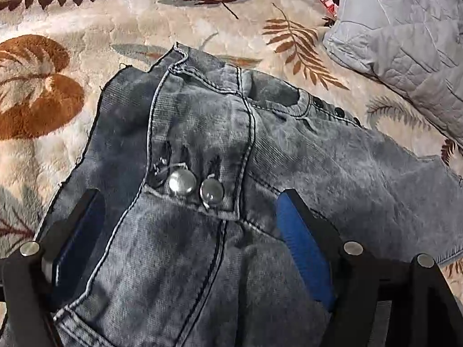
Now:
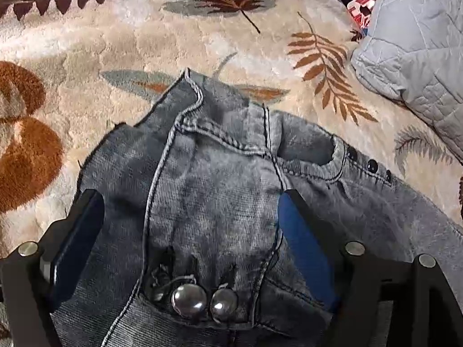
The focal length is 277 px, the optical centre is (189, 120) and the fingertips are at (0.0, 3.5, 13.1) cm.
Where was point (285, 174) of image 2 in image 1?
[253, 107]
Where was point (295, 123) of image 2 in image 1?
[263, 78]
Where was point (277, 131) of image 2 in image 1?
[247, 81]
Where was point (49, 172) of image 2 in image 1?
[74, 109]
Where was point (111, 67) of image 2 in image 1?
[119, 41]
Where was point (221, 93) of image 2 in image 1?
[203, 59]
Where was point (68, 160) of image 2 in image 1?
[89, 100]
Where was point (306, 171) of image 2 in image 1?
[271, 107]
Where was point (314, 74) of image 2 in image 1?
[285, 48]
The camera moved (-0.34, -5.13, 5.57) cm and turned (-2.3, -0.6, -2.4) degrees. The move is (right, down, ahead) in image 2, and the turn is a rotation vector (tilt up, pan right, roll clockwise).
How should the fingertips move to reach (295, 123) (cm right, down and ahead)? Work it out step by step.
In image 1: (263, 78)
Lens distortion: small
With the camera's turn undone = (263, 78) rotated by (2.3, 0.6, 2.4) degrees = (269, 70)
Disparity in y = 70 − 123 = -53 px
Pixels from centre = 70 − 120 = -50 px
Depth = (focal length × move down − pixels from centre × move ahead) / disparity = (277 × (-5.13) − (-50) × 5.57) / (-53) = (-1421.01 − (-278.5)) / (-53) = -1142.51 / (-53) = 21.6 cm
Right of the camera ≈ 8.7 cm
Down from the camera ≈ 0.3 cm
From the fingertips = (right, down, depth) − fingertips = (8.7, 0.3, 21.6) − (0.0, 3.5, 13.1) = (8.7, -3.2, 8.5) cm
Between the fingers? no
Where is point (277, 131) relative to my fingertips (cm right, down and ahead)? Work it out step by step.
In image 1: (247, 81)
Lens distortion: small
With the camera's turn undone = (247, 81) rotated by (2.3, 0.6, 2.4) degrees = (252, 72)
Disparity in y = 72 − 131 = -59 px
Pixels from centre = 72 − 120 = -48 px
Depth = (focal length × move down − pixels from centre × move ahead) / disparity = (277 × (-5.13) − (-48) × 5.57) / (-59) = (-1421.01 − (-267.36)) / (-59) = -1153.65 / (-59) = 19.6 cm
Right of the camera ≈ 6.4 cm
Down from the camera ≈ 0.8 cm
From the fingertips = (right, down, depth) − fingertips = (6.4, 0.8, 19.6) − (0.0, 3.5, 13.1) = (6.4, -2.7, 6.5) cm
Between the fingers? no
